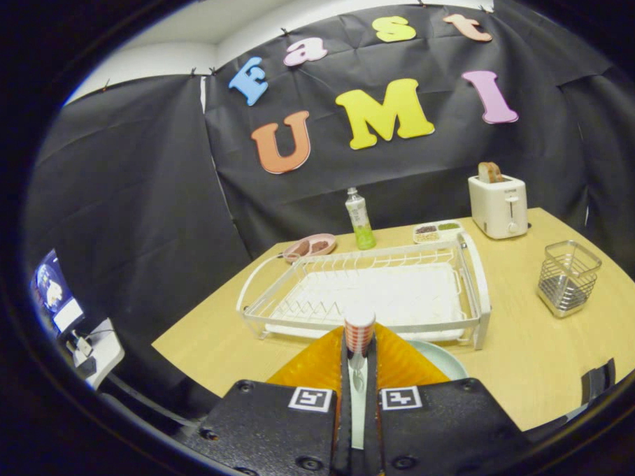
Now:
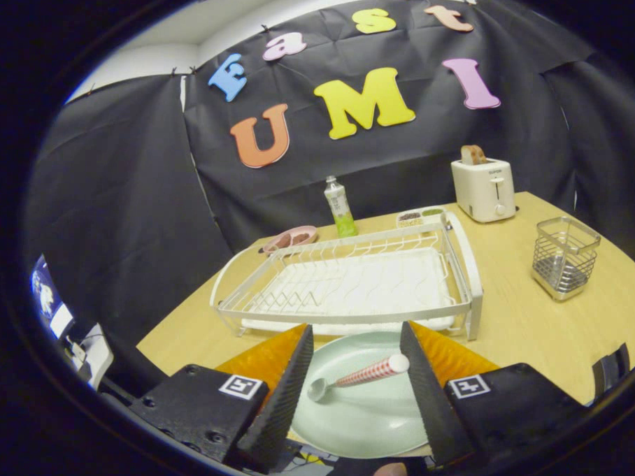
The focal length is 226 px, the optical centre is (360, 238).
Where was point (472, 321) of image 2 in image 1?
[479, 334]
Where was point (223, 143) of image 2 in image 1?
[244, 147]
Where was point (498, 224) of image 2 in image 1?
[510, 241]
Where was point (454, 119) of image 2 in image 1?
[473, 133]
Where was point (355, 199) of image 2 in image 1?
[374, 210]
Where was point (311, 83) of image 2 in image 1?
[332, 91]
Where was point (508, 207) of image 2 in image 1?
[521, 225]
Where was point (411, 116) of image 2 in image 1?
[431, 129]
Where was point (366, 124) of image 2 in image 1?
[387, 136]
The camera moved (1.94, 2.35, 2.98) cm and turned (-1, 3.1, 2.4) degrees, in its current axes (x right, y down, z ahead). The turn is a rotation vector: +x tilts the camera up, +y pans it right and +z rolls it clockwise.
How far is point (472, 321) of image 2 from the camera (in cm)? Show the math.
Same point in image 1: (479, 334)
Lens distortion: too large to triangulate
Estimated depth ≈ 20.8 cm
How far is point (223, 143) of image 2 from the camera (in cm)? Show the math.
Same point in image 1: (244, 147)
Lens distortion: too large to triangulate
Estimated depth ≈ 84.4 cm
